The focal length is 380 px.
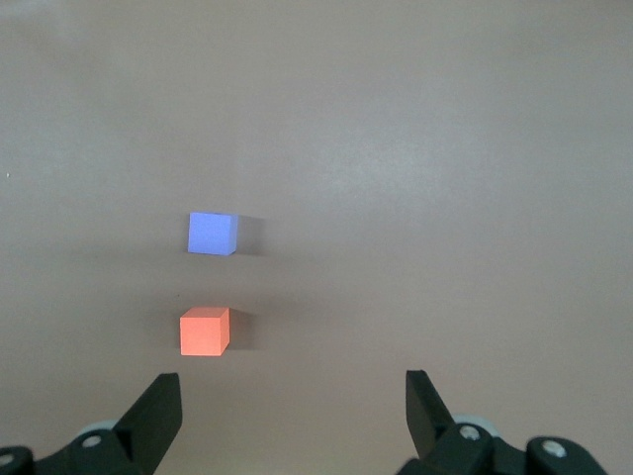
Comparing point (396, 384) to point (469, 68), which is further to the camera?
point (396, 384)

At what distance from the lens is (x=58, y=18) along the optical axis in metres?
0.589

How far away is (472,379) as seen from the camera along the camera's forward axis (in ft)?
2.133

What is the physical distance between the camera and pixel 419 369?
2.128 feet

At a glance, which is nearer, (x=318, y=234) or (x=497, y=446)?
(x=497, y=446)

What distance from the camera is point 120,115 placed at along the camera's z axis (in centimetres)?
60.4

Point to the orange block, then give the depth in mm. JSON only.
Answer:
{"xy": [204, 330], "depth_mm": 584}

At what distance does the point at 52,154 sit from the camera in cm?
61.1

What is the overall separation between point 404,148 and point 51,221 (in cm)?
58.6

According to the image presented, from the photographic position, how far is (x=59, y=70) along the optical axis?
597 millimetres

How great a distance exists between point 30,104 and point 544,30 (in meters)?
0.815

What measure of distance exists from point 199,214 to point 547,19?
0.607 m

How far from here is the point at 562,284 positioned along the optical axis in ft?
2.068

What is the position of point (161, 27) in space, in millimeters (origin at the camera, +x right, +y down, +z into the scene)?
(-244, -329, 589)

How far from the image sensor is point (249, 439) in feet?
2.186

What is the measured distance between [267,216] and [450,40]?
1.300 ft

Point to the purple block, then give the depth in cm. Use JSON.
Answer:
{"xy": [213, 234], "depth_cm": 56.0}

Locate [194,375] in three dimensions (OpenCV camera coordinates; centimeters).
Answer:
(-21.4, 23.4, 65.4)
